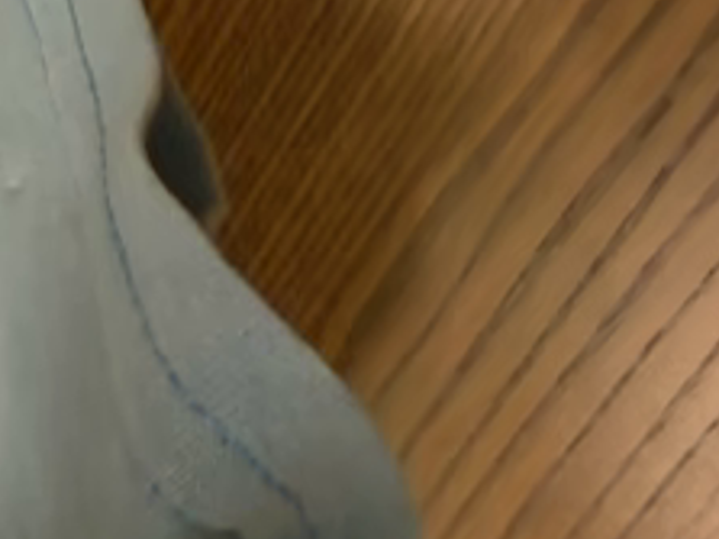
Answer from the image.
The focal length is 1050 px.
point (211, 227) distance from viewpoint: 0.231 m.
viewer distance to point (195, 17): 0.217 m.
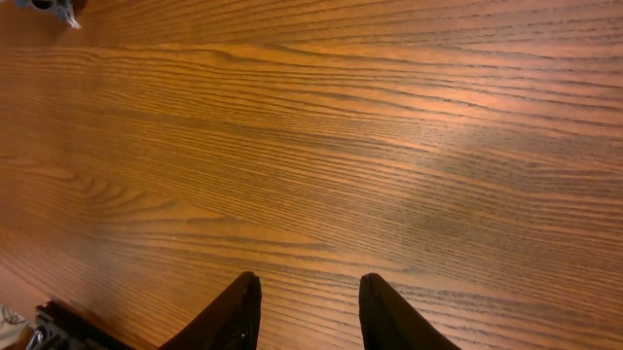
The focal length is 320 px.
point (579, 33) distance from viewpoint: 0.187 m.
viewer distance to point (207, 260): 0.328 m.
